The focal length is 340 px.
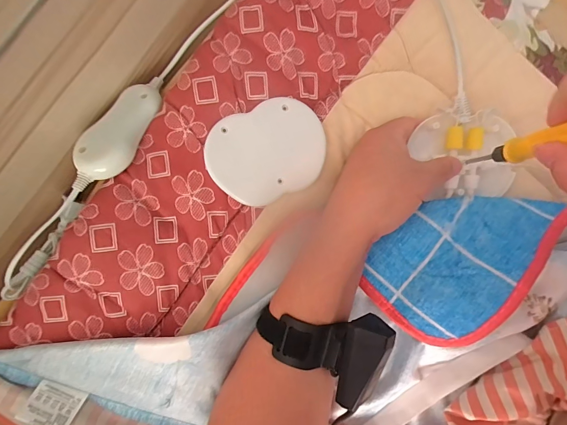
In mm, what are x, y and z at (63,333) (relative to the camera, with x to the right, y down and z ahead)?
(-185, 102, 284)

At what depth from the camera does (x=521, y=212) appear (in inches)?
11.39

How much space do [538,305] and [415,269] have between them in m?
0.109

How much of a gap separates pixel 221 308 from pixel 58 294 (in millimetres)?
135

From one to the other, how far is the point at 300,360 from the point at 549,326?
0.719 feet

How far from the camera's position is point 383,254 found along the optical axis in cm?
30.3

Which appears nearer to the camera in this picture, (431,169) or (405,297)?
(431,169)

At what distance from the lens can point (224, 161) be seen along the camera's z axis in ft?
0.939

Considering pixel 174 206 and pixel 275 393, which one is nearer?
pixel 275 393

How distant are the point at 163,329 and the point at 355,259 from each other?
0.591 feet

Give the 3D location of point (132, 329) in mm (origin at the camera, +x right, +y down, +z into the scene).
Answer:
(-129, 101, 290)

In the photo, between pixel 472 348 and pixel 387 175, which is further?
pixel 472 348

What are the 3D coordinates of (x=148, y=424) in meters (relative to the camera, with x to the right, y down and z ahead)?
(-0.122, 0.191, 0.304)

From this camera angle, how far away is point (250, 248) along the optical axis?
0.299 m

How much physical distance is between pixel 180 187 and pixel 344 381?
0.206 metres

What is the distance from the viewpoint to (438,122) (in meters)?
0.302

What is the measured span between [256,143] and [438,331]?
0.738 ft

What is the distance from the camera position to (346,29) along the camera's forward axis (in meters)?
0.305

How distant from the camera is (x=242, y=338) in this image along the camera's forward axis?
0.305 m

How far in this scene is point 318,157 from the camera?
0.307 m

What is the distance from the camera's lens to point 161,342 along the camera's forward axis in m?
0.275
